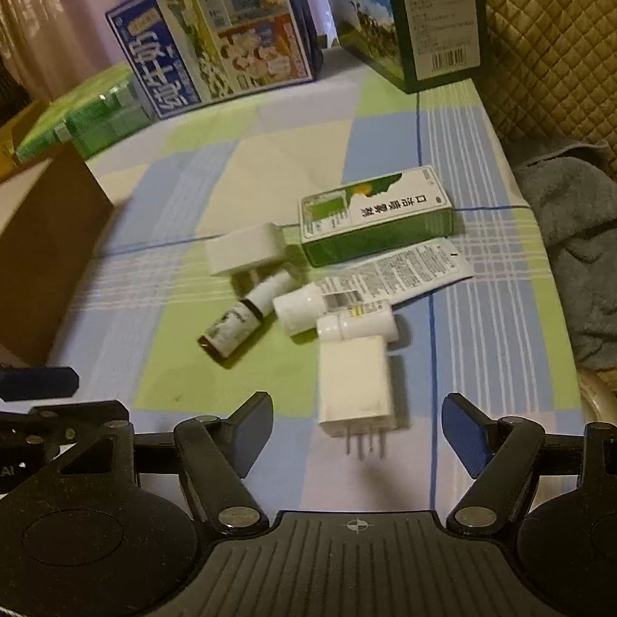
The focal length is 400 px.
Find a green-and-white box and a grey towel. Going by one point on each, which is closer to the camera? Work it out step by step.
Green-and-white box: pixel (401, 209), depth ≈ 29.2 cm
Grey towel: pixel (593, 226), depth ≈ 55.3 cm
Depths: 29.2 < 55.3
Closer: green-and-white box
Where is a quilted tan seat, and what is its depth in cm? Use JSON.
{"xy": [578, 17], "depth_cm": 45.8}
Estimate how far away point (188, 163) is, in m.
0.46
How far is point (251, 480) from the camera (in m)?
0.22
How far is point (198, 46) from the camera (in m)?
0.47
